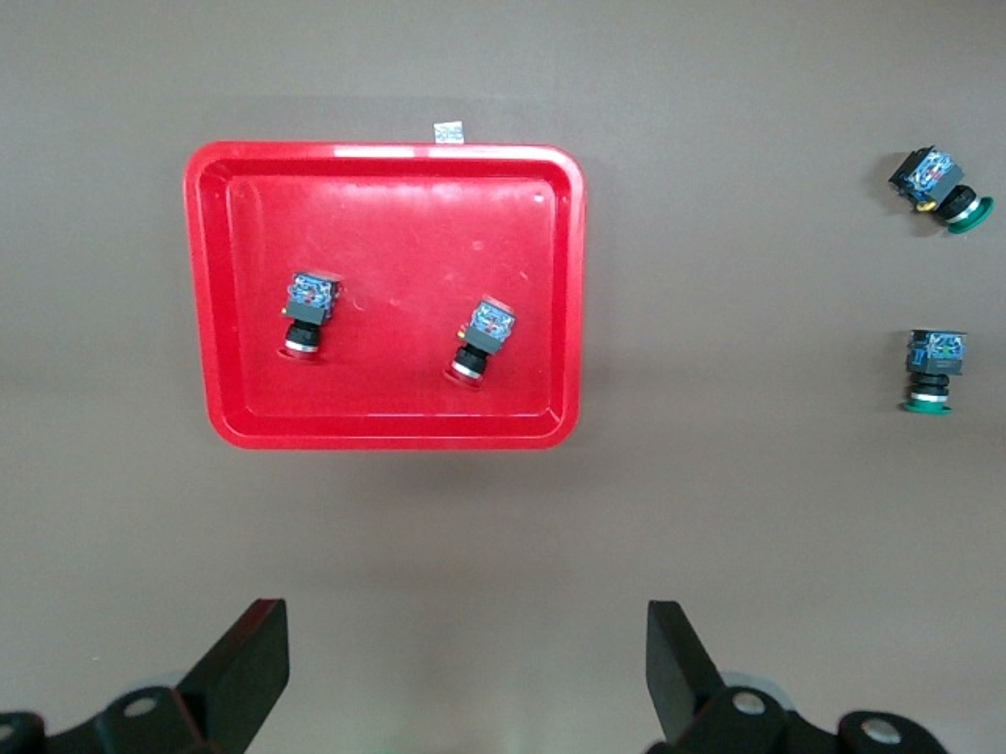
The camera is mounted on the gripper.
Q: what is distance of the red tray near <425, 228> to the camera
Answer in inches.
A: 21.1 in
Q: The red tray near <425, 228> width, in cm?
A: 32.9 cm
